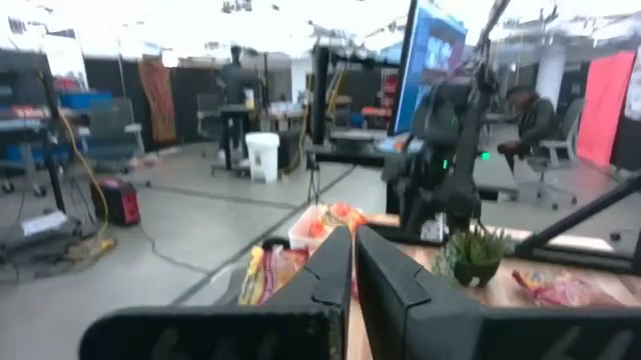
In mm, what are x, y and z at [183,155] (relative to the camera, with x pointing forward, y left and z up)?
(5606, 2418, 482)

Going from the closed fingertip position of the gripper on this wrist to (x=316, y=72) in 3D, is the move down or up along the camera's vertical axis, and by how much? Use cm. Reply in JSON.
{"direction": "up", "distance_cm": 45.9}

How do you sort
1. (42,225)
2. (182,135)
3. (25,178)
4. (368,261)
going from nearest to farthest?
(368,261), (42,225), (25,178), (182,135)

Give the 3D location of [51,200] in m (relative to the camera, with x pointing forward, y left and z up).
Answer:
(3.291, 2.787, -0.177)

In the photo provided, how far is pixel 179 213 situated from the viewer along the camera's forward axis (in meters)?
3.257

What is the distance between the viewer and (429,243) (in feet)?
2.569

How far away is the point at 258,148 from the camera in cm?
409.6

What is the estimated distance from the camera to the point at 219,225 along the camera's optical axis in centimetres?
300.5

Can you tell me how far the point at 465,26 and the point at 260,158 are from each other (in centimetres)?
313.3

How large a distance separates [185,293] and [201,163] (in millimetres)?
3530

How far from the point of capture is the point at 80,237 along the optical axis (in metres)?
2.708

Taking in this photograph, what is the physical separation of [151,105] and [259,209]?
317.0 centimetres

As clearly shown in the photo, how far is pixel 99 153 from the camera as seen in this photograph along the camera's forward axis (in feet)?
11.996

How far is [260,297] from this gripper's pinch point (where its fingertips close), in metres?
0.435

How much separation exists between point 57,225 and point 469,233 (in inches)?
126.86

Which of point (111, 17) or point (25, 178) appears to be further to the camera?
point (111, 17)

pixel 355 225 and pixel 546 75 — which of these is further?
pixel 546 75

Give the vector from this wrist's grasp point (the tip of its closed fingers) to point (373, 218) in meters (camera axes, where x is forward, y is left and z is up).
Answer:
(0.815, -0.131, -0.081)

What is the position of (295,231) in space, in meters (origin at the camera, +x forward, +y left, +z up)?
(0.689, 0.058, -0.102)

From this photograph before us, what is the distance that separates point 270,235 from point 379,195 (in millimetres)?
1283

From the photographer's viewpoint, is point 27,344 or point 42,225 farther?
point 42,225

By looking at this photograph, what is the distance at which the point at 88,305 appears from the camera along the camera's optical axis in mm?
1888

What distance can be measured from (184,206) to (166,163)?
2151 millimetres

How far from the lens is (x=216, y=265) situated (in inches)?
92.61

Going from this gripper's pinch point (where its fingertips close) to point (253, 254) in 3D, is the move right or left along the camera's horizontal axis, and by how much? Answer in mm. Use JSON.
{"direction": "left", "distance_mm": 122}

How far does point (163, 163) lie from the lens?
5222 millimetres

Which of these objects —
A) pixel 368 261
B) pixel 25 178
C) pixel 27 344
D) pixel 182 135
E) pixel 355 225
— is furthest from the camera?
pixel 182 135
